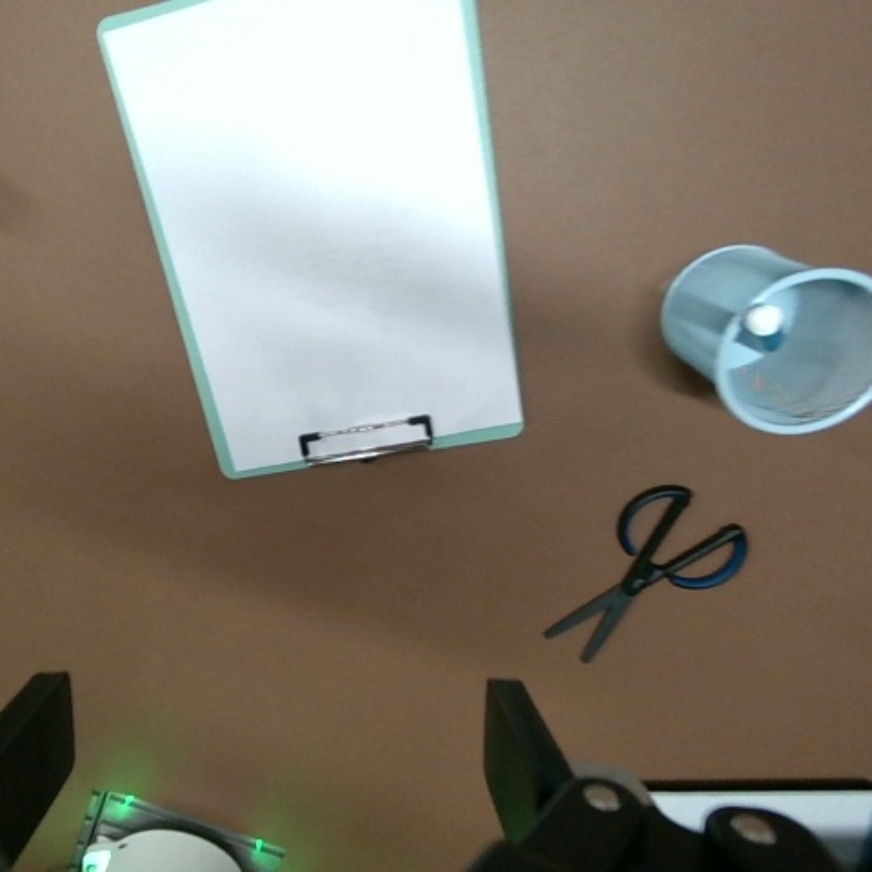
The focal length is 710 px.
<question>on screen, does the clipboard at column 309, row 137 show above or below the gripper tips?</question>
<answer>above</answer>
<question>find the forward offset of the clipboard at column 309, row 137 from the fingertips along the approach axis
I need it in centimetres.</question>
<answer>29.7</answer>
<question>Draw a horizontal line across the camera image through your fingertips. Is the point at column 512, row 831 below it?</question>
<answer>yes</answer>
